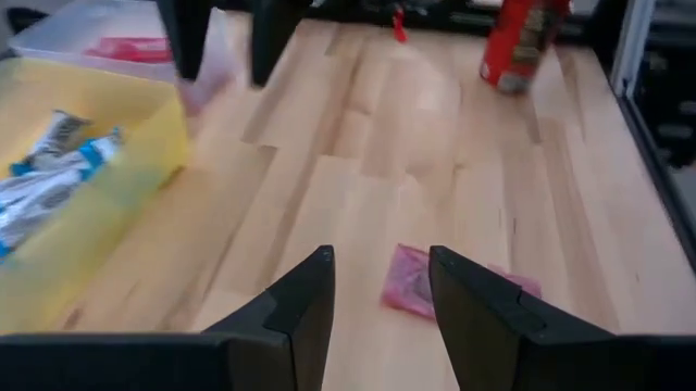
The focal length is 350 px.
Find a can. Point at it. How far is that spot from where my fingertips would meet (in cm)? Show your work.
Where the fingertips would meet: pixel (383, 260), depth ~ 11.0 cm
Can: pixel (530, 17), depth ~ 34.6 cm
Forward = object depth - fingertip depth = 34.6 - 11.0 = 23.6 cm
Right of the fingertips ~ 16.7 cm
Down from the fingertips ~ -19.9 cm
Distance = sqrt(forward**2 + right**2 + down**2) = sqrt(23.6**2 + 16.7**2 + (-19.9)**2) = 35.1 cm
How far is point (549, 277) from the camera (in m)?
0.269
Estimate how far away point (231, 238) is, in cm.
28.8
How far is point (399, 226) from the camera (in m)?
0.297
